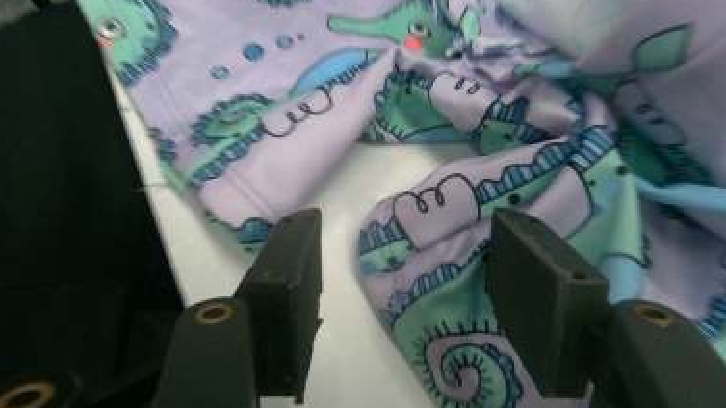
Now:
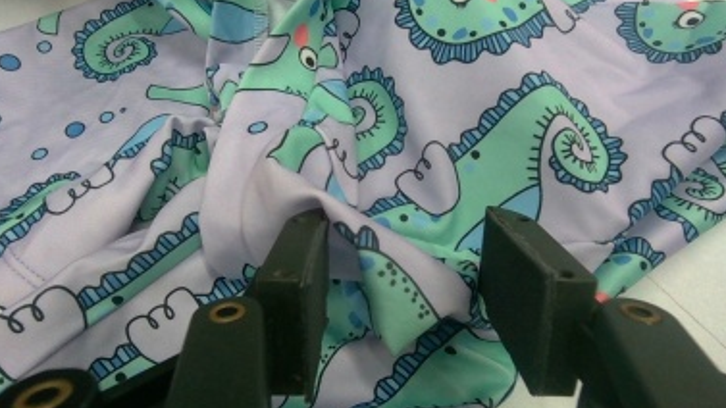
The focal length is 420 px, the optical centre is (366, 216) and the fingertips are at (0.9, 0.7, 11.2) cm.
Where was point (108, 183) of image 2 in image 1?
[328, 110]
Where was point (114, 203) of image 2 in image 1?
[337, 131]
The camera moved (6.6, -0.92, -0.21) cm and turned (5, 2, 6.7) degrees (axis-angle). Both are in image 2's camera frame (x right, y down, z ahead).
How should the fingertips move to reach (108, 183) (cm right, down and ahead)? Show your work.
Same point in image 1: (328, 110)
Lens distortion: small
Without the rotation = (328, 110) rotated by (-5, -2, -6.7) degrees = (304, 154)
Shift in x = 304 - 108 = 196 px
Pixels from centre = 304 - 366 = -62 px
Depth = (focal length · move right - pixels from centre · move ahead) / shift = (420 · 6.6 - (-62) · (-0.21)) / 196 = (2772 - 13.02) / 196 = 2758.98 / 196 = 14.1 cm
Right of the camera = (x - centre x) · depth / focal length = (108 - 366) · 14.1 / 420 = -8.7 cm
Down from the camera = (y - centre y) · depth / focal length = (183 - 216) · 14.1 / 420 = -1.1 cm
From the fingertips = (right, down, depth) - fingertips = (-8.7, -1.1, 14.1) - (0.9, 0.7, 11.2) = (-9.6, -1.8, 2.9) cm
Between the fingers? no
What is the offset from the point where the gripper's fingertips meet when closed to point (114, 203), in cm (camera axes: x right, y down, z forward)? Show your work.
Same point in image 1: (337, 131)
Lens distortion: small
Without the rotation = (337, 131) rotated by (-5, -2, -6.7) degrees = (315, 173)
Shift in x = 315 - 114 = 201 px
Pixels from centre = 315 - 366 = -51 px
Depth = (focal length · move right - pixels from centre · move ahead) / shift = (420 · 6.6 - (-51) · (-0.21)) / 201 = (2772 - 10.71) / 201 = 2761.29 / 201 = 13.7 cm
Right of the camera = (x - centre x) · depth / focal length = (114 - 366) · 13.7 / 420 = -8.2 cm
Down from the camera = (y - centre y) · depth / focal length = (203 - 216) · 13.7 / 420 = -0.4 cm
From the fingertips = (right, down, depth) - fingertips = (-8.2, -0.4, 13.7) - (0.9, 0.7, 11.2) = (-9.1, -1.1, 2.5) cm
Between the fingers? no
